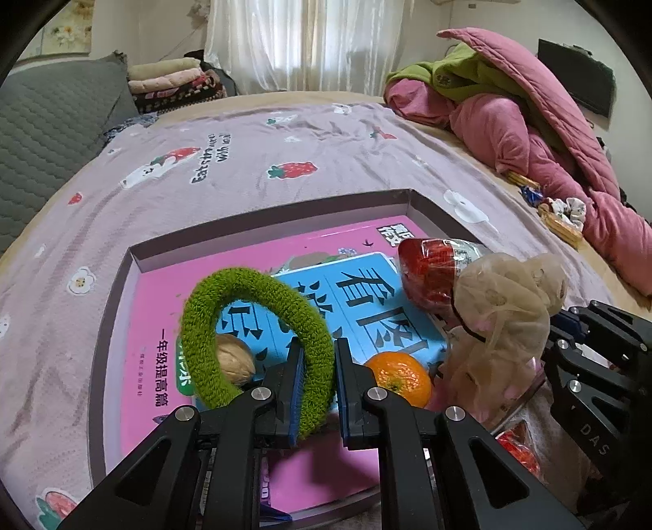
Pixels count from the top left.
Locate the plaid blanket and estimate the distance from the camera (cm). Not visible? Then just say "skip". skip
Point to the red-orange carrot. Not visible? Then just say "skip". skip
For the log: distance between the red-filled plastic packet at pixel (428, 272) and the surface at (518, 354), in cm? Reply in plain English. Not visible? Then just say "skip". That's roughly 7.3 centimetres.
